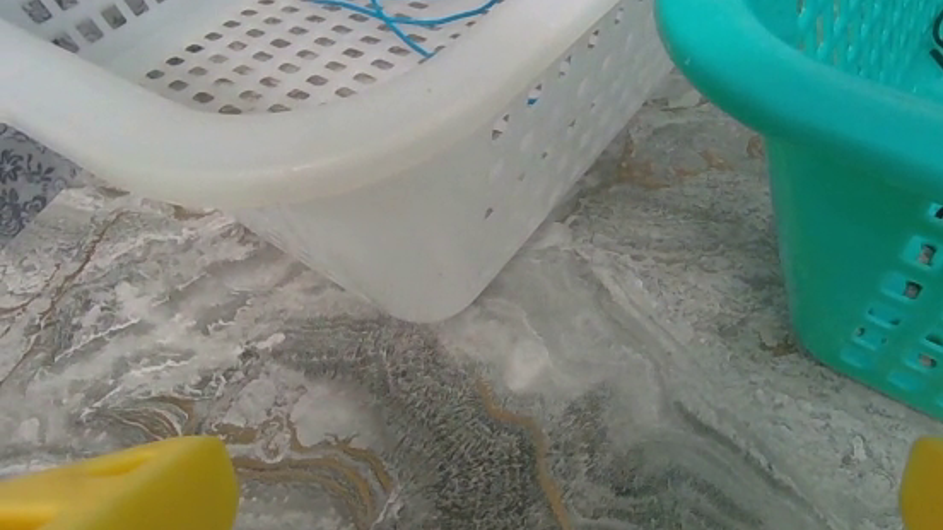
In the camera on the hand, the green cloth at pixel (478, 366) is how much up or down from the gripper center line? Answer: green cloth not found
